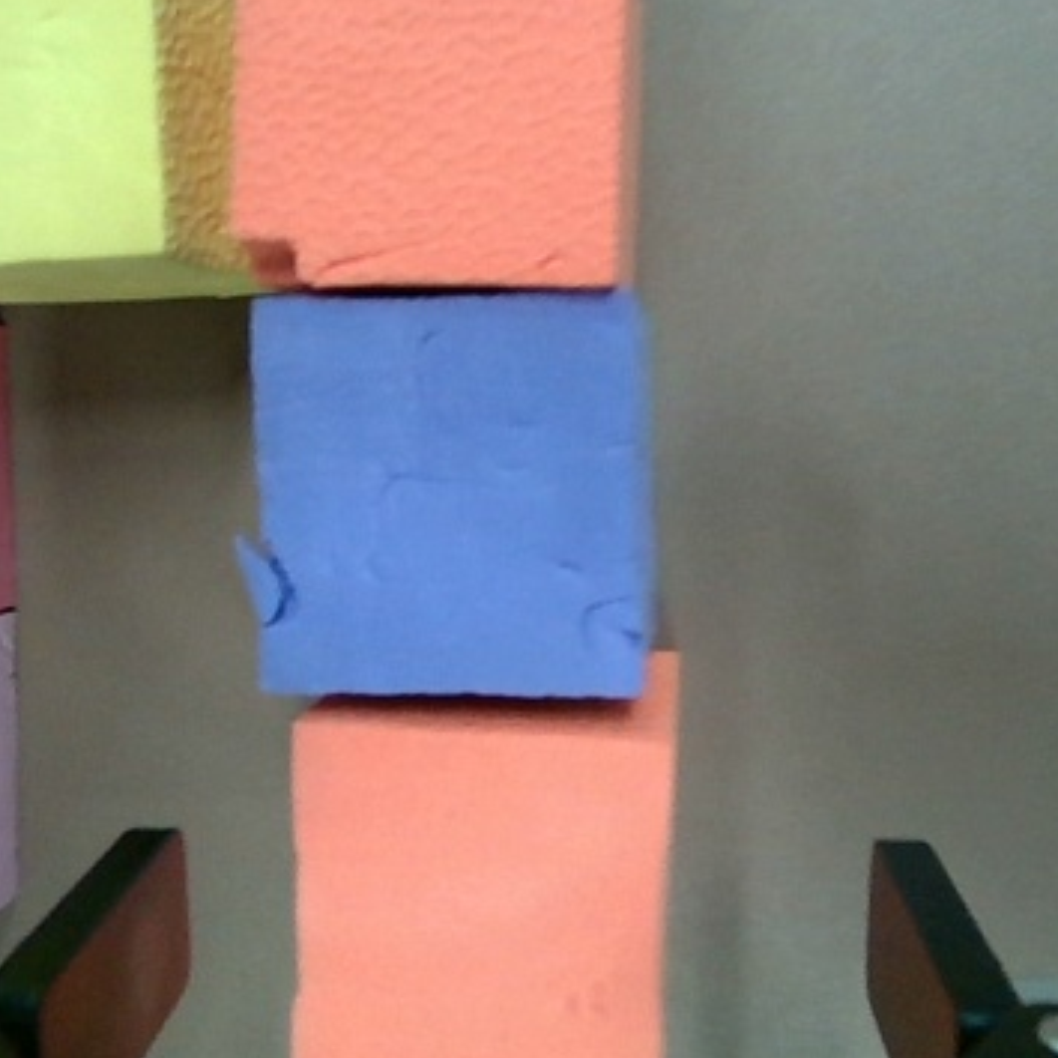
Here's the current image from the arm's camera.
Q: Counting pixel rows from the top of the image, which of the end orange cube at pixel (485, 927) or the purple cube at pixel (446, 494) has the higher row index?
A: the end orange cube
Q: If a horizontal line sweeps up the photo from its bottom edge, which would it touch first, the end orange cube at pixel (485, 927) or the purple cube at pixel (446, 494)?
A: the end orange cube
